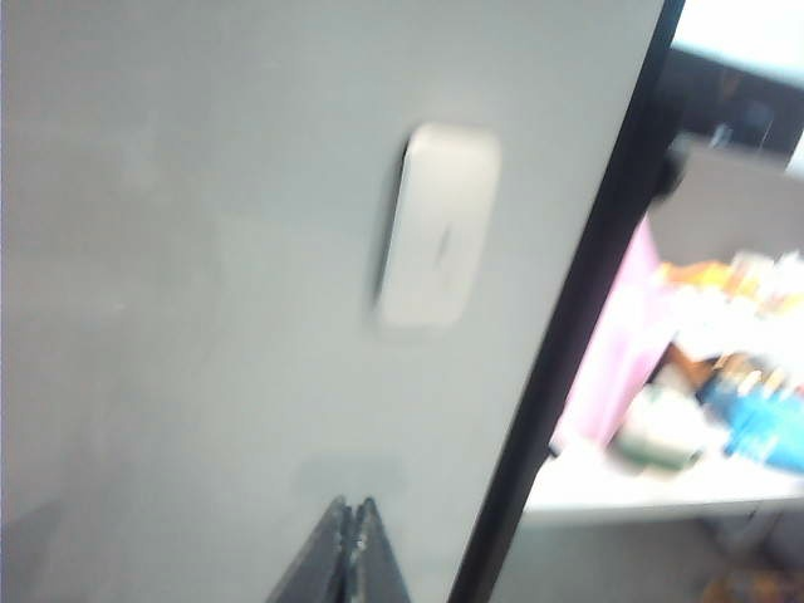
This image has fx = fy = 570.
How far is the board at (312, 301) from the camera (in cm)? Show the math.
Actual span ≈ 37.3 cm
Endpoints: (8, 301), (553, 301)
Apparent span = 553 − 8 = 545 px
Distance = focal length × actual span / apparent span = 570 × 37.3 / 545 = 39.0 cm
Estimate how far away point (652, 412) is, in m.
0.710
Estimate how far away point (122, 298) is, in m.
0.362
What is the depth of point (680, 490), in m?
0.699
